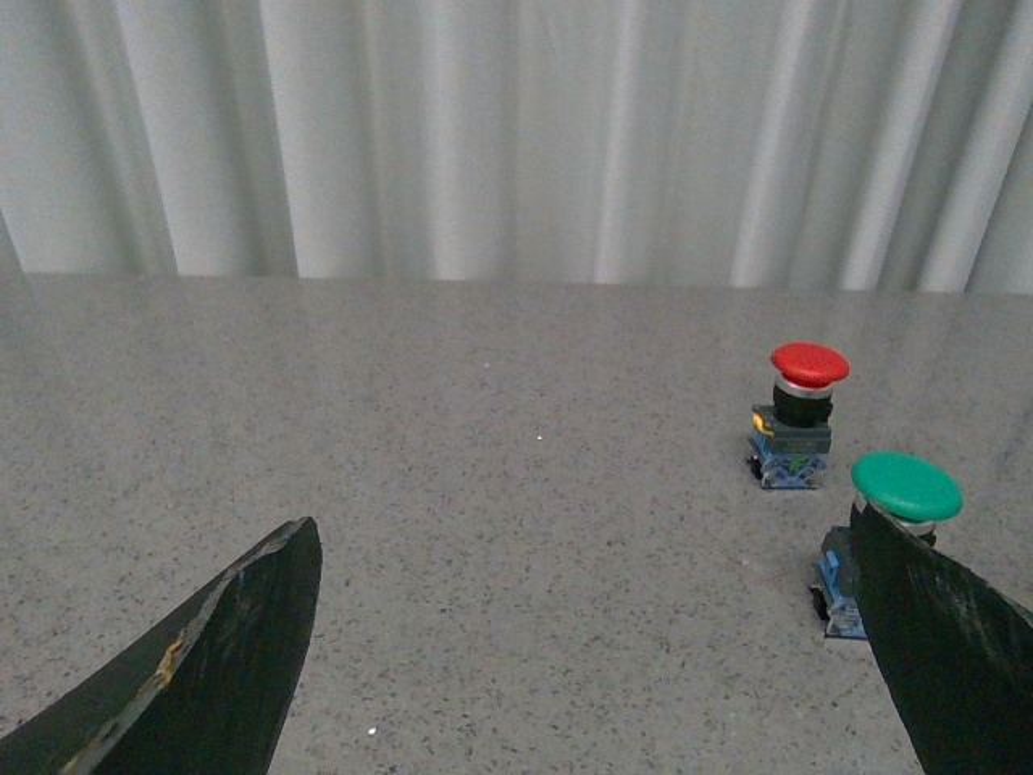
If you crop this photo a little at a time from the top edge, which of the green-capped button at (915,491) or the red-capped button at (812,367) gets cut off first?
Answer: The red-capped button.
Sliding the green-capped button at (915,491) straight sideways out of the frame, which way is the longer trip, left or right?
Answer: Left.
